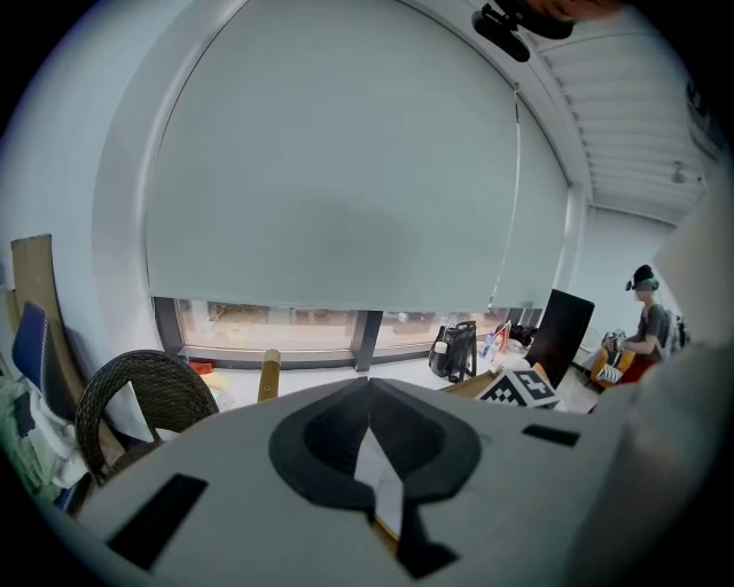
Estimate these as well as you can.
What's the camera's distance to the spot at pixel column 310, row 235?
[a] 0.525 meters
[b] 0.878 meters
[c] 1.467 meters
[a]
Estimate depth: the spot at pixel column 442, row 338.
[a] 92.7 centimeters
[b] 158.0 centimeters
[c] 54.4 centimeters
[a]
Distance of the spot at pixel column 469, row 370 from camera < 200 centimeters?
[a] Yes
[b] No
[a]
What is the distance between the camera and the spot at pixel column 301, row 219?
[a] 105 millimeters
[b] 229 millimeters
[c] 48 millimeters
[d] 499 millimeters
[d]
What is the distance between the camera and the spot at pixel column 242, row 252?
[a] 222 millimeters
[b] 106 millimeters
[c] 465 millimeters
[c]
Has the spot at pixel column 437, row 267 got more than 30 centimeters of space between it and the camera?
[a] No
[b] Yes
[b]
